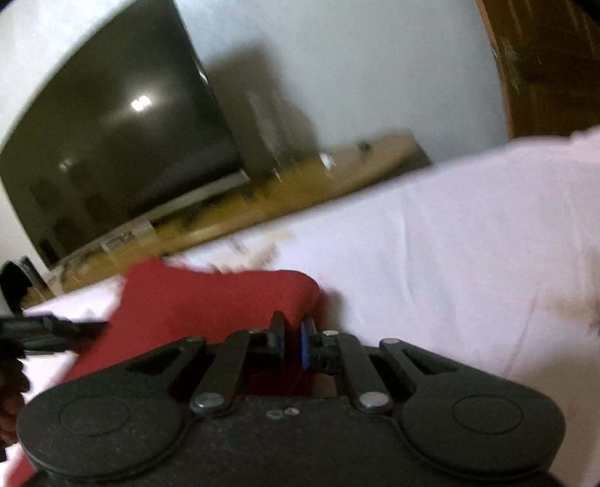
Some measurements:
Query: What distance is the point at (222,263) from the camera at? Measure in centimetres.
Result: Its depth is about 29.8 cm.
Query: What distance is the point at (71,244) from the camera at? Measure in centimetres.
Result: 90.5 cm, roughly.
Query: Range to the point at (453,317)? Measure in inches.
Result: Depth: 5.5 in.
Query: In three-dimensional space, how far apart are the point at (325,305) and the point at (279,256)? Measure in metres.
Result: roughly 0.092 m
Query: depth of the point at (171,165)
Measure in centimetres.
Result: 74.6 cm.
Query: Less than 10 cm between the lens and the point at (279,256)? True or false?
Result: false
